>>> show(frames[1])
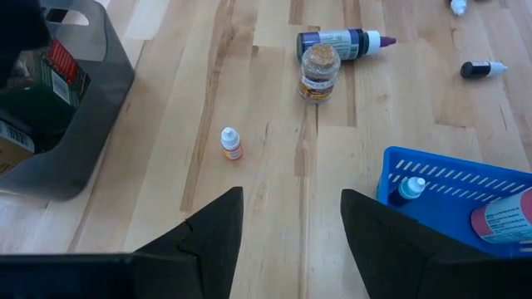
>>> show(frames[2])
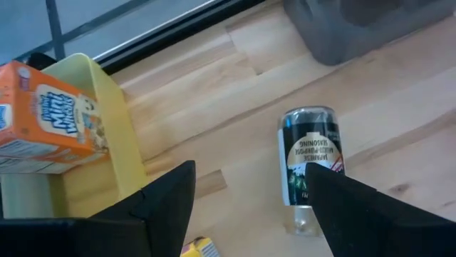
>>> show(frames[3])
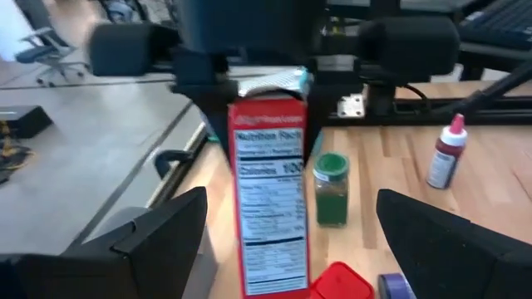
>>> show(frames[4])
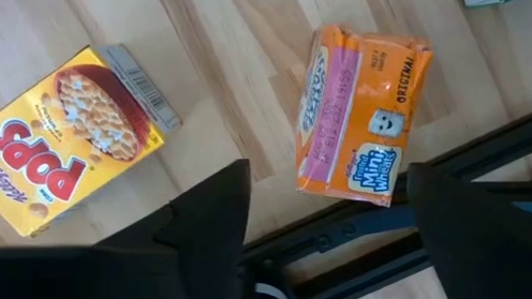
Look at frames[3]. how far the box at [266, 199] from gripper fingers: 3.7 cm
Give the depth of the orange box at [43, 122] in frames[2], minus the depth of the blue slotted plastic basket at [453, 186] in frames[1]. -4.2 cm
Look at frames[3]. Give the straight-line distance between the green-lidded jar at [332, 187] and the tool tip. 23.1 cm
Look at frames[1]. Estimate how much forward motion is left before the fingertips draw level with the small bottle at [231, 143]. 14.4 cm
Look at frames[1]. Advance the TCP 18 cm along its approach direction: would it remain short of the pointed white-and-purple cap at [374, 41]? yes
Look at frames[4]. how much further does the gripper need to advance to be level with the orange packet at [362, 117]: 3.0 cm
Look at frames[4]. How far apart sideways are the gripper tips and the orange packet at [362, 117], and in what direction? right 1.4 cm
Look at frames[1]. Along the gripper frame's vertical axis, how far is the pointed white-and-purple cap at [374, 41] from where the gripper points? up 7.0 cm
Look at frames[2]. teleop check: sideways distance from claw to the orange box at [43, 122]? left 17.6 cm
